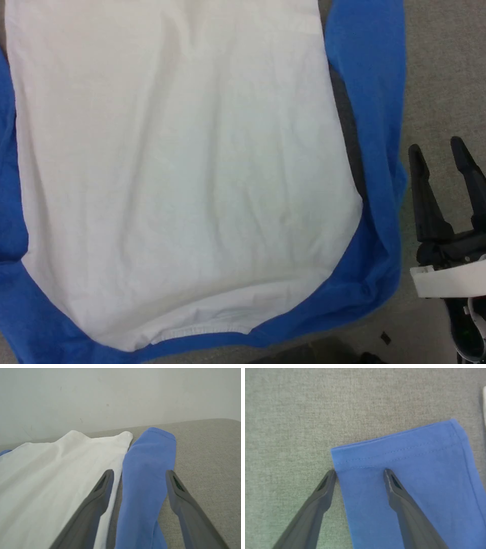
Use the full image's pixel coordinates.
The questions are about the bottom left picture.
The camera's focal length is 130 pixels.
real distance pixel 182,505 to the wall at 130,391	0.510 m
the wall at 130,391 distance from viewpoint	0.500 m
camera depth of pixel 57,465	0.294 m
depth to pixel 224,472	0.196 m
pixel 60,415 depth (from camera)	0.596 m
